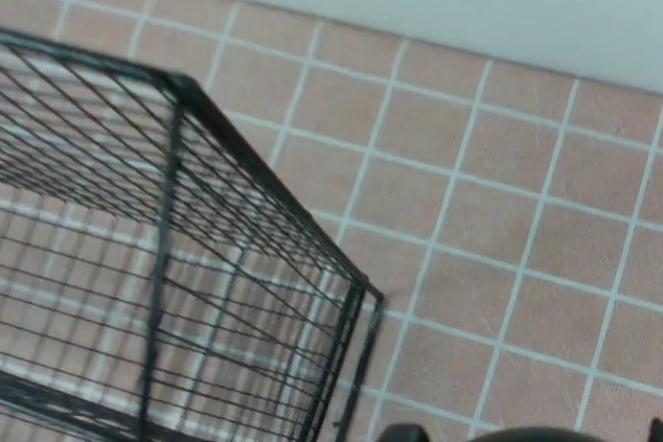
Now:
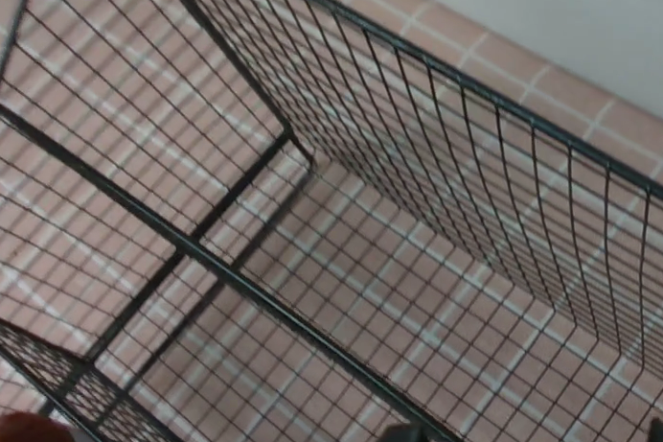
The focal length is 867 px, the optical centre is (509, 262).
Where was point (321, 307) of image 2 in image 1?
out of view
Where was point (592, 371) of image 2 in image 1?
[121, 245]
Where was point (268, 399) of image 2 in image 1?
out of view
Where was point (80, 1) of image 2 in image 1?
out of view
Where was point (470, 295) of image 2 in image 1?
out of view
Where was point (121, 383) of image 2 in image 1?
out of view
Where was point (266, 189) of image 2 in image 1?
out of view
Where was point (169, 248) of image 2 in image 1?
out of view
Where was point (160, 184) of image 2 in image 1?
out of view
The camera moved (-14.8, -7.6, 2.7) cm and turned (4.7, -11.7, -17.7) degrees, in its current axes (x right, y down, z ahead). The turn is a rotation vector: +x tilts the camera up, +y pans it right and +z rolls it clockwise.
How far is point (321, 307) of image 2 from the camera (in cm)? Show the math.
In image 1: out of view, so can't triangulate
Estimated depth ≈ 51.0 cm
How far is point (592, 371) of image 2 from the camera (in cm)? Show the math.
In image 1: (121, 245)
Lens distortion: small
Corrected for the turn = (121, 245) rotated by (-4.7, 11.7, 17.7) degrees = (328, 231)
Shift in x = 328 − 592 = -264 px
Pixels from centre = 328 − 509 = -181 px
Depth = (focal length × move right − pixels from centre × move ahead) ÷ shift = (867 × (-14.8) − (-181) × 2.7) ÷ (-264) = (-12831.6 − (-488.7)) ÷ (-264) = -12342.9 ÷ (-264) = 46.8 cm
